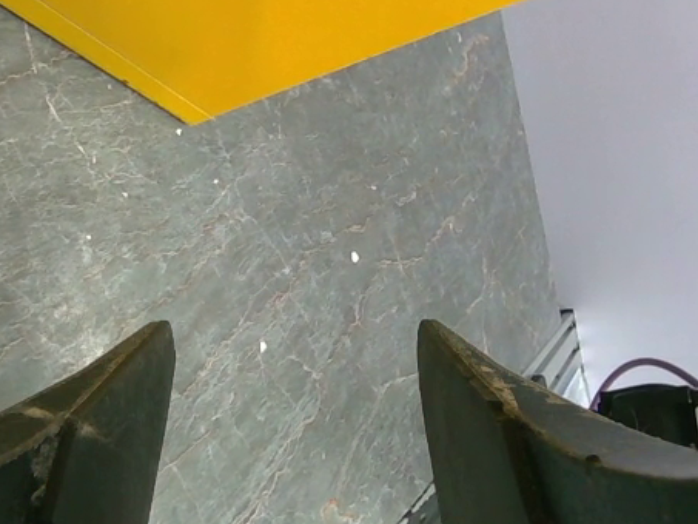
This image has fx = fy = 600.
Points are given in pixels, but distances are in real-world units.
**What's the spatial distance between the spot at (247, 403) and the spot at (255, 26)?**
14.5 centimetres

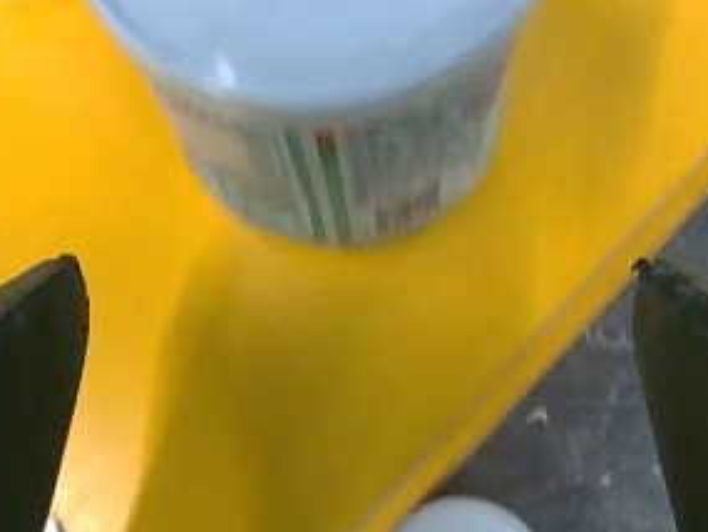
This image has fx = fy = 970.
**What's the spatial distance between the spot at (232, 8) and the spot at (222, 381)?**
7.8 centimetres

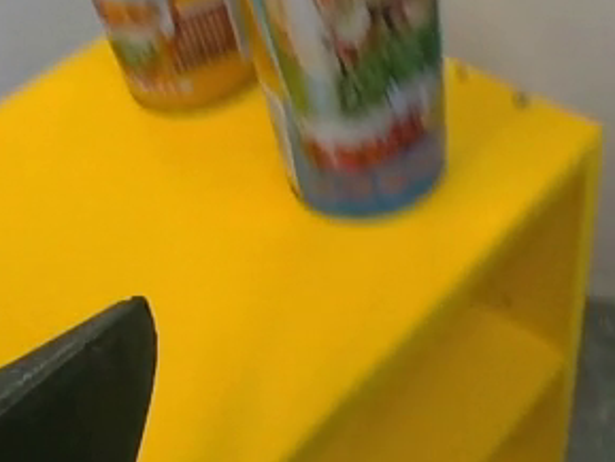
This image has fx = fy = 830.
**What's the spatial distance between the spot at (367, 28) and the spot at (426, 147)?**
6.2 centimetres

